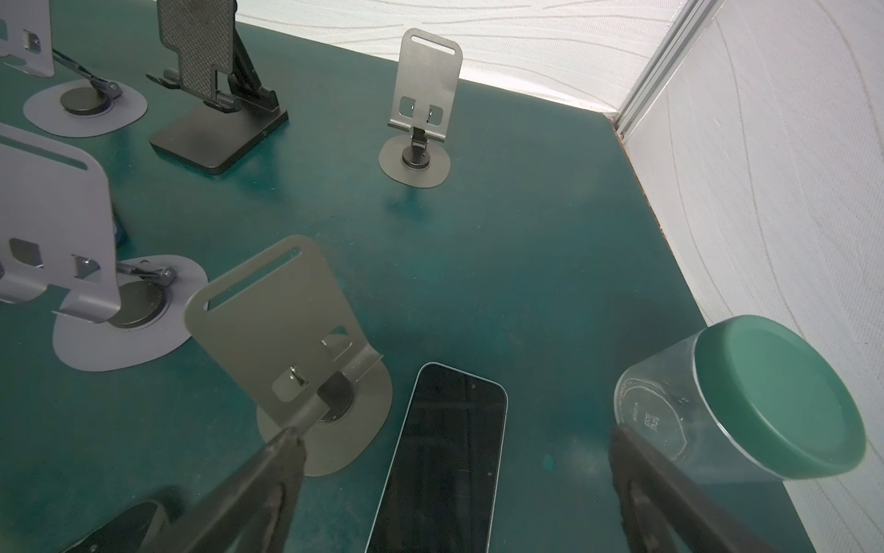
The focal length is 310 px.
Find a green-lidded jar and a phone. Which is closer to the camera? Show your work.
Green-lidded jar: at (738, 400), depth ≈ 16.7 cm
Phone: at (437, 502), depth ≈ 19.8 cm
Compare the depths: 16.7 < 19.8
Answer: green-lidded jar
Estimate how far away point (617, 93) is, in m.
0.554
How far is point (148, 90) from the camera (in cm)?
33.2
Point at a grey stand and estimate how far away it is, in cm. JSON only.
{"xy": [283, 337], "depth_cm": 14.7}
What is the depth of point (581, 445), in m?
0.242
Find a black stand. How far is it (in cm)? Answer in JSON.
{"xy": [219, 131], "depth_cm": 31.7}
